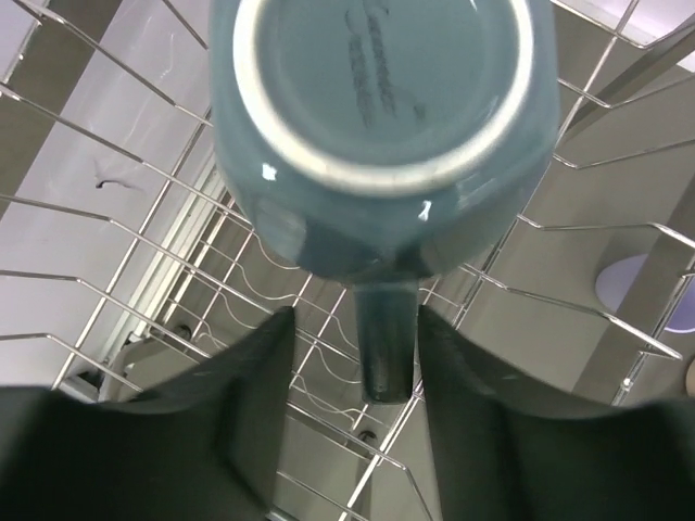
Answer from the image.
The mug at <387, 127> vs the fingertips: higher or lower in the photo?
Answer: Higher
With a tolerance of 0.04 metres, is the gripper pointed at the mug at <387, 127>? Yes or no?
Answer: No
